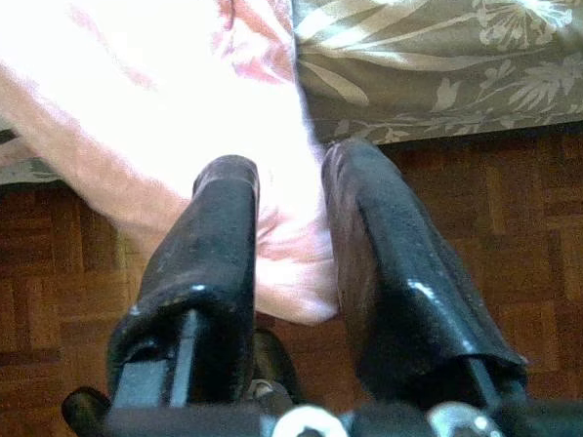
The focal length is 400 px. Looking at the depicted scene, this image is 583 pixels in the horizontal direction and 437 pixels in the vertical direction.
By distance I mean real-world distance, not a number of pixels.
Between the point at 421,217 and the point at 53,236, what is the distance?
2.516 feet

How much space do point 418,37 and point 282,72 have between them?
13.0 cm

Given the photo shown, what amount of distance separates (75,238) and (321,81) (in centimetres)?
57.4

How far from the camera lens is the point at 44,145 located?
21.1cm

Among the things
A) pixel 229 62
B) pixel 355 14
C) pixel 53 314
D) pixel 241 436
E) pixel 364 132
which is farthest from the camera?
pixel 53 314

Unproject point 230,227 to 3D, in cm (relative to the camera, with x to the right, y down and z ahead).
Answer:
(-1.0, 0.2, 6.6)

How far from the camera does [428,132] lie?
459 mm

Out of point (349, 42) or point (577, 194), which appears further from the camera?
point (577, 194)

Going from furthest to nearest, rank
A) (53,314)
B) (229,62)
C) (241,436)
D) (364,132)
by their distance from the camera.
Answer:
(53,314), (364,132), (229,62), (241,436)

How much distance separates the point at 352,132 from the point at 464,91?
0.376 ft

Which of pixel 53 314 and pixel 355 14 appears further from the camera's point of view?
pixel 53 314

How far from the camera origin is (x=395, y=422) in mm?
58

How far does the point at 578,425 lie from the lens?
56 millimetres

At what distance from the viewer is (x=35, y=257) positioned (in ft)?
2.237

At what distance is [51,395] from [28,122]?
653 millimetres

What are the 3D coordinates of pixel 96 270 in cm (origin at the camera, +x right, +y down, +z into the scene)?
(-35.2, 9.4, 68.6)

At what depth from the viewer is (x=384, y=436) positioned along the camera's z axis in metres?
0.056

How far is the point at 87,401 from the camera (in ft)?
2.182

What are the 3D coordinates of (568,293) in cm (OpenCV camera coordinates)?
(54.1, 14.6, 76.6)

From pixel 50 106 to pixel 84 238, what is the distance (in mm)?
552

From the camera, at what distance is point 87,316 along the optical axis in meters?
0.679

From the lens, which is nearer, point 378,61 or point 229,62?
point 229,62

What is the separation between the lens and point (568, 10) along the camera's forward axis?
31.9 cm
